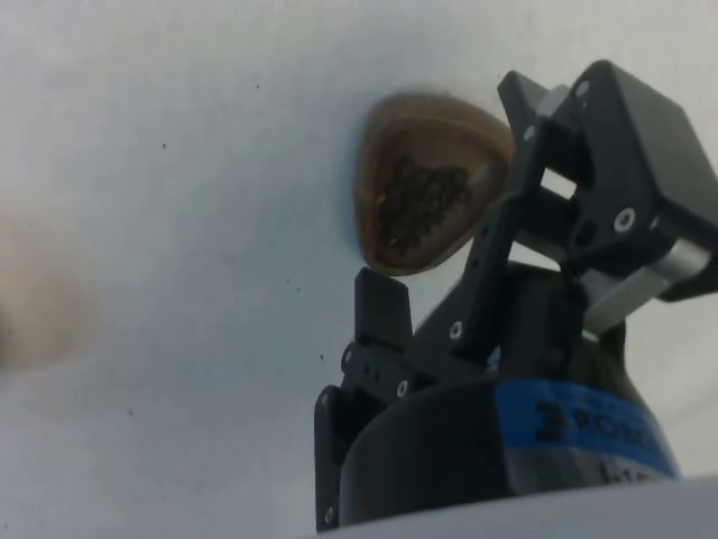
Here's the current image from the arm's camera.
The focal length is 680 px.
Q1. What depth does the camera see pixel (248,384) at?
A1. about 41.8 cm

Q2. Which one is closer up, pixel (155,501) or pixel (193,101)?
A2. pixel (193,101)

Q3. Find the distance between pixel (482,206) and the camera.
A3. about 33.3 cm

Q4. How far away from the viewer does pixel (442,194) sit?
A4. about 33.2 cm

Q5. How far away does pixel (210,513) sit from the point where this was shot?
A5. about 50.0 cm

